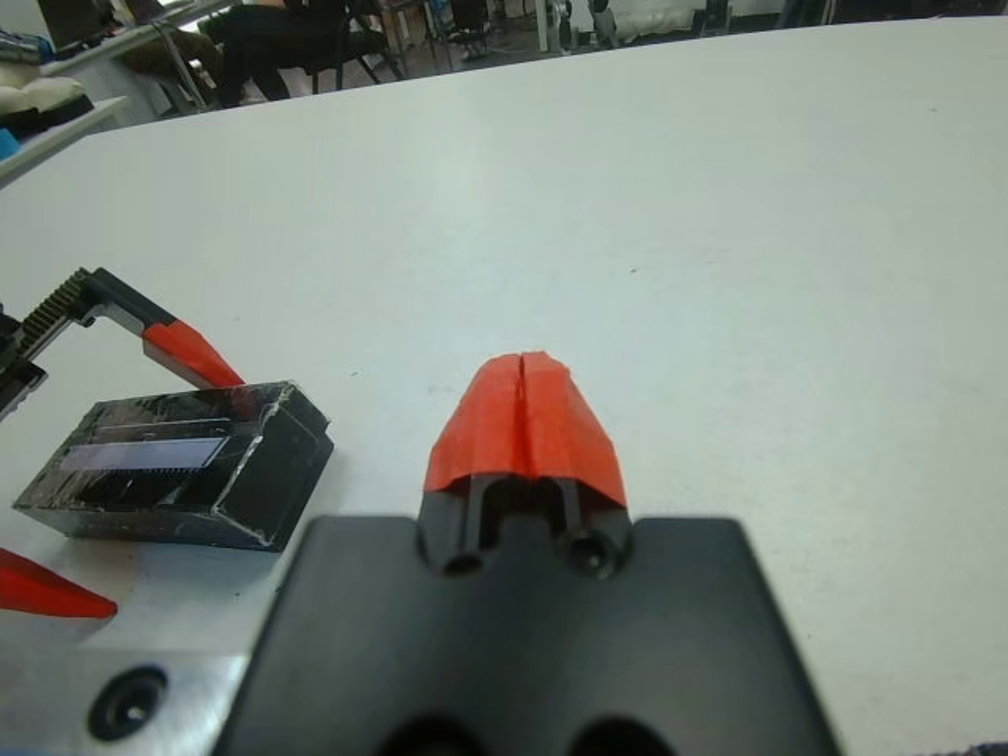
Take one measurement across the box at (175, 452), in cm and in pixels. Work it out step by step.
Real size ~ 5.5 cm
Edge pixels: (169, 543), (180, 392)
Apparent size = sqrt((180 - 169)**2 + (543 - 392)**2) = 151 px
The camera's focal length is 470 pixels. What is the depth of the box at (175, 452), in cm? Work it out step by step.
Distance = focal length * real size / apparent size = 470 * 5.5 / 151 = 17.1 cm
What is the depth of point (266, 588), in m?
0.160
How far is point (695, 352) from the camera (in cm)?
19.8
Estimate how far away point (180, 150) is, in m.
0.538
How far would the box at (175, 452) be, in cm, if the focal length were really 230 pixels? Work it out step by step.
Distance = focal length * real size / apparent size = 230 * 5.5 / 151 = 8.4 cm
